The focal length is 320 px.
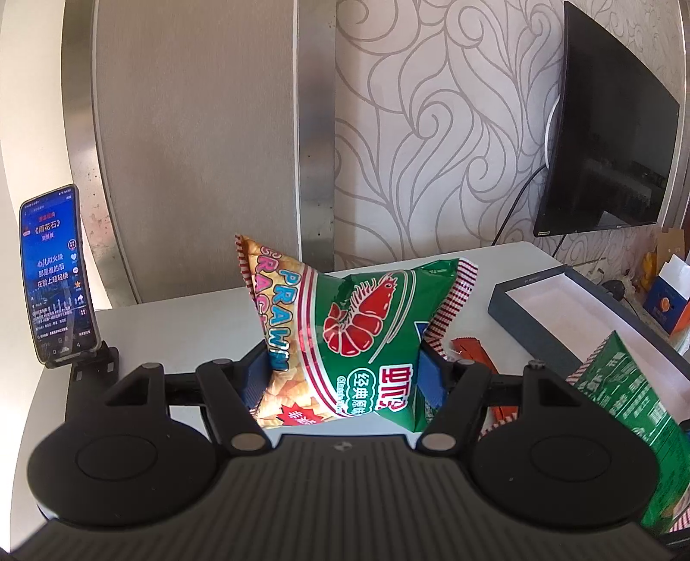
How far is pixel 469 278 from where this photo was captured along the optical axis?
158 mm

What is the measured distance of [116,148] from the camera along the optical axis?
333mm

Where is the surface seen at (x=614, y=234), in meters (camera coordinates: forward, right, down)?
(0.879, 1.003, -0.138)

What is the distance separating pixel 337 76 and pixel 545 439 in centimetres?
49.9

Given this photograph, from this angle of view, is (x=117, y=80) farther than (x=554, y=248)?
No

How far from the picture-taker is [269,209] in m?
0.450

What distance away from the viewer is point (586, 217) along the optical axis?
0.642m

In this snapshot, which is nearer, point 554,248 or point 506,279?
point 506,279

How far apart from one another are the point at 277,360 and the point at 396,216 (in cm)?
49.0

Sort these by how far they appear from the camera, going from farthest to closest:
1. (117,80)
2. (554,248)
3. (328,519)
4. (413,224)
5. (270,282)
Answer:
(554,248)
(413,224)
(117,80)
(270,282)
(328,519)

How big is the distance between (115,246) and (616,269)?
5.301 ft

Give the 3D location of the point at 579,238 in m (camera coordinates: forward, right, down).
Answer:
(0.802, 0.728, -0.102)

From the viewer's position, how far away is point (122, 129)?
324 mm

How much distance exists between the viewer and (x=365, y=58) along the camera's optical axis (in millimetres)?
418

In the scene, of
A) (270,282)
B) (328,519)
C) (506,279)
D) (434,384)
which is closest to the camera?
(328,519)

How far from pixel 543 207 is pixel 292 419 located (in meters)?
0.660

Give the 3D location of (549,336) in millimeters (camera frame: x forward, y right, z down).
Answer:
(275, 208, 66)

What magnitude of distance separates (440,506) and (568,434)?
3.6cm

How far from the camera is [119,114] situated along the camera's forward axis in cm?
31.1

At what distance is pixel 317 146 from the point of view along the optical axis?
16.28 inches

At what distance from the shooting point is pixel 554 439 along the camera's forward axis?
52mm

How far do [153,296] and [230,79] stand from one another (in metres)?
0.349

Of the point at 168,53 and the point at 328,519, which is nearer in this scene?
the point at 328,519
